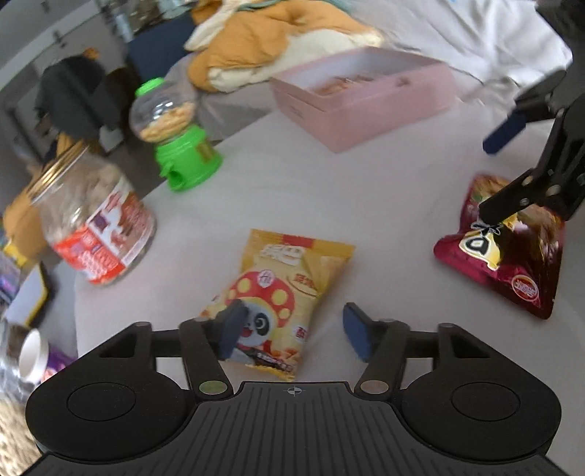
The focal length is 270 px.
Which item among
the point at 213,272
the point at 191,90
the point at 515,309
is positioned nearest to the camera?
the point at 515,309

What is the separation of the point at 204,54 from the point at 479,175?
1.10 m

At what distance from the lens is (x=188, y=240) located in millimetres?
260

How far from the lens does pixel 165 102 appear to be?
0.27 m

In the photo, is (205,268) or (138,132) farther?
(138,132)

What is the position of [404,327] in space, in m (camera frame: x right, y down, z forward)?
(0.041, 0.031, 0.092)

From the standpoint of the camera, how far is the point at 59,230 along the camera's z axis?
19.4cm

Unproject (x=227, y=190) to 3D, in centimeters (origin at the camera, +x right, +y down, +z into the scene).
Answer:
(-7.3, -5.8, 29.8)

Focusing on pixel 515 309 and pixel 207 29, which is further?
pixel 207 29

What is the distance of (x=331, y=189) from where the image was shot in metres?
0.25

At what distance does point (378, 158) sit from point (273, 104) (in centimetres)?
58.1

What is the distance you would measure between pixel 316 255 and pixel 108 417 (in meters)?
0.13

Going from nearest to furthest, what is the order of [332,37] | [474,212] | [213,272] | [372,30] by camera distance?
[474,212], [213,272], [332,37], [372,30]

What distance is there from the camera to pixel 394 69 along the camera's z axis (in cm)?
35.8

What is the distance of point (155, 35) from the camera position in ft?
3.17

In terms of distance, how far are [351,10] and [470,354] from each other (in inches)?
48.61

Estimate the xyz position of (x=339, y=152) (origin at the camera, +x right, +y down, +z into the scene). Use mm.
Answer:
(51, -98, 286)

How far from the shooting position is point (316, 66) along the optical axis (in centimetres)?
38.6

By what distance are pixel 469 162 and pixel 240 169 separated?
0.845ft

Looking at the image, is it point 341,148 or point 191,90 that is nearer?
point 341,148

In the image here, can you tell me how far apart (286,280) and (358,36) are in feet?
3.31

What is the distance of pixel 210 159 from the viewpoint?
0.33 meters

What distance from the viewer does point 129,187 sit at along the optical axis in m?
0.26
